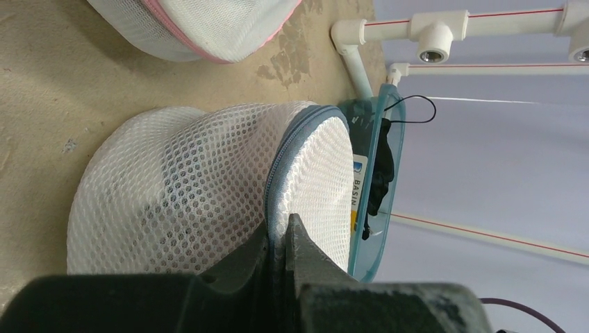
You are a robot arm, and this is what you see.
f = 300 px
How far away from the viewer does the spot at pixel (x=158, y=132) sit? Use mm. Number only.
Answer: 166
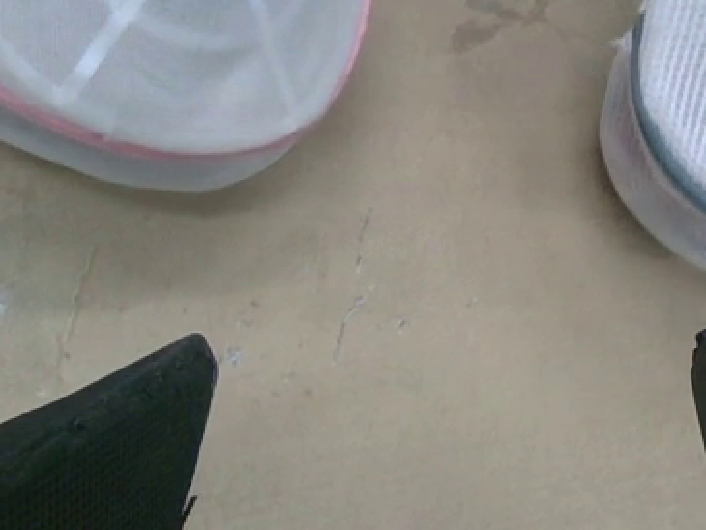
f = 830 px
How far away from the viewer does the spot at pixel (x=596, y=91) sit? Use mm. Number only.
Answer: 428
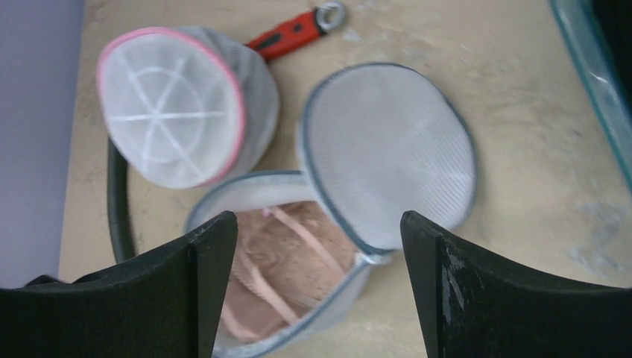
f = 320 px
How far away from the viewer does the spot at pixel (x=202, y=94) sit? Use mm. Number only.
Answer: 308
